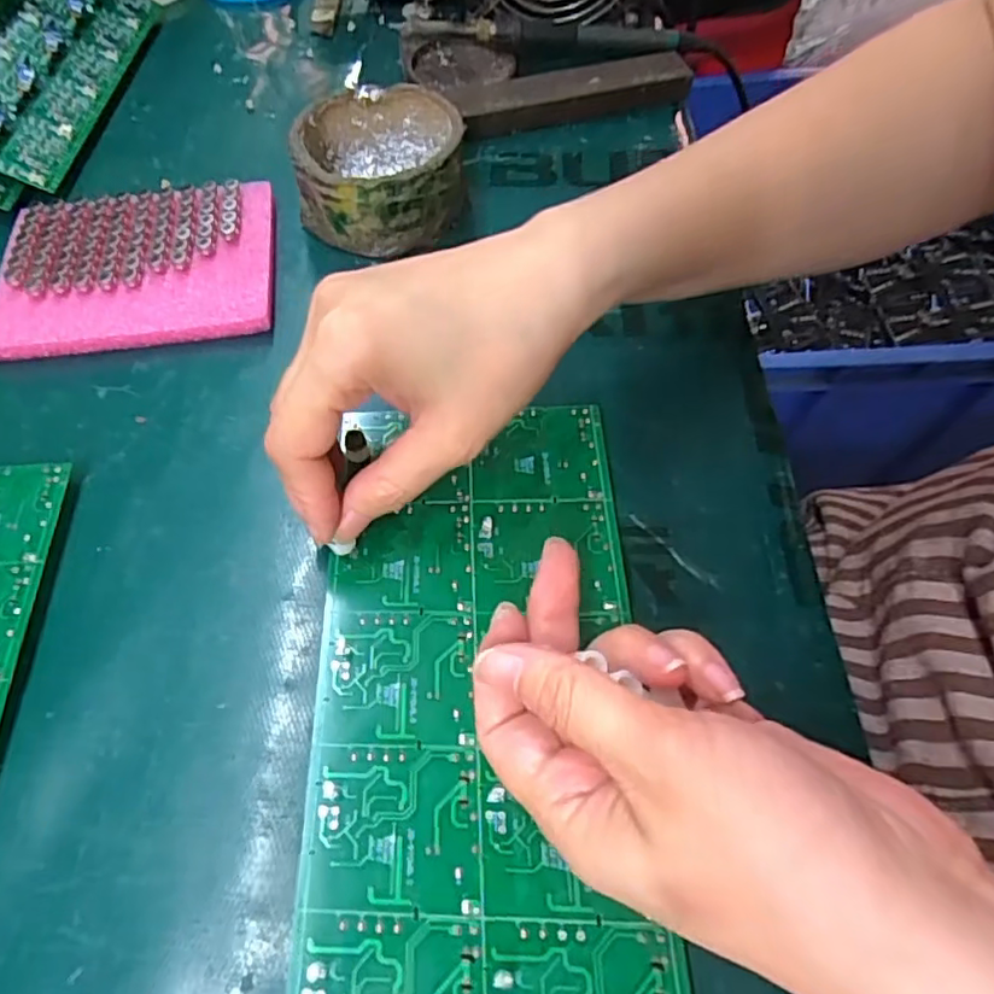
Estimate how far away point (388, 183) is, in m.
0.344
